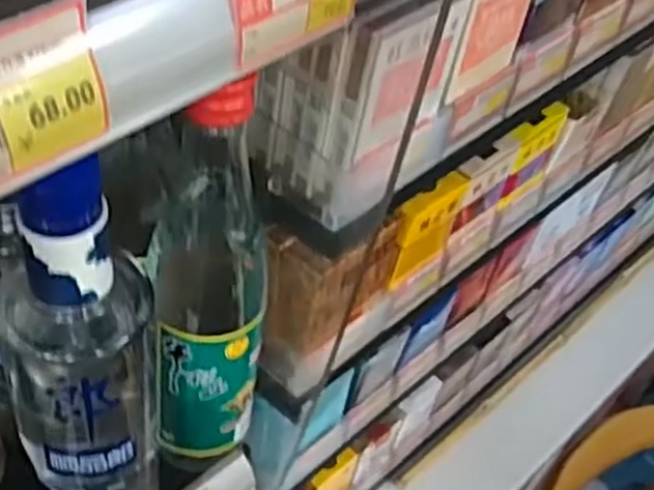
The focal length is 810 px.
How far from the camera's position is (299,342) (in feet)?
1.588

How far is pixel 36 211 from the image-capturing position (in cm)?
29.1

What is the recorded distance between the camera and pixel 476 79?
1.410ft

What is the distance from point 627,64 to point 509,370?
0.425 metres

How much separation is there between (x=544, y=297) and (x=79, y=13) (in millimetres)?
793

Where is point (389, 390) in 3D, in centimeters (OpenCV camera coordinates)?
(4.9, 11.9, 67.0)

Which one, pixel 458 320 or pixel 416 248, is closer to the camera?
pixel 416 248

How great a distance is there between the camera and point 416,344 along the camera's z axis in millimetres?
661

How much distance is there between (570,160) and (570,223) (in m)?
0.158

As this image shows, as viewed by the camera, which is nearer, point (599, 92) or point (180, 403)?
point (180, 403)

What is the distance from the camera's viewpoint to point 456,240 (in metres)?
0.569

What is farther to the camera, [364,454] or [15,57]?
[364,454]

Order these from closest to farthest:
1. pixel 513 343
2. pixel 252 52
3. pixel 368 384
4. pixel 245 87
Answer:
1. pixel 252 52
2. pixel 245 87
3. pixel 368 384
4. pixel 513 343

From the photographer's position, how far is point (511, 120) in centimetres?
49.5

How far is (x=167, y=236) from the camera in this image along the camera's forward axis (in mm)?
368

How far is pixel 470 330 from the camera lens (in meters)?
0.751

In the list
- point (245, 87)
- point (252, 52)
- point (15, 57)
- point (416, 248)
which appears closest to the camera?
point (15, 57)

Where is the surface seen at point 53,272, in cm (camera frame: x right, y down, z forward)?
(-10.6, 1.1, 30.2)

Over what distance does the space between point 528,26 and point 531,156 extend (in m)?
0.149

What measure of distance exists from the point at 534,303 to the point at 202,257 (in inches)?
23.87

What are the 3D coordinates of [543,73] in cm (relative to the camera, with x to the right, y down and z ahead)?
(12.0, -9.7, 48.7)

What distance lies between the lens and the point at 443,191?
0.510m

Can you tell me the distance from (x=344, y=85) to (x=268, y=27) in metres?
0.115
